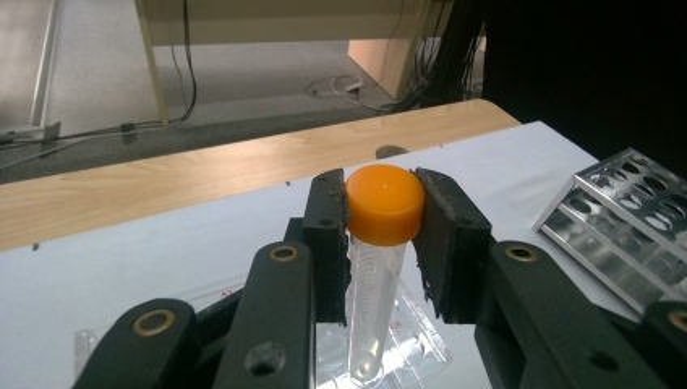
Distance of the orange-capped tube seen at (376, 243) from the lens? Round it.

Approx. 9 centimetres.

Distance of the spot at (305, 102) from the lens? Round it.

Approx. 175 centimetres.

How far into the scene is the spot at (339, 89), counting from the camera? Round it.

Approx. 190 centimetres.

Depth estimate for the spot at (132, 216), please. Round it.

Approx. 31 centimetres.

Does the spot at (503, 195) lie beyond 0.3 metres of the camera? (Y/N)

Y.

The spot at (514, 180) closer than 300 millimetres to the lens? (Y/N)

N.

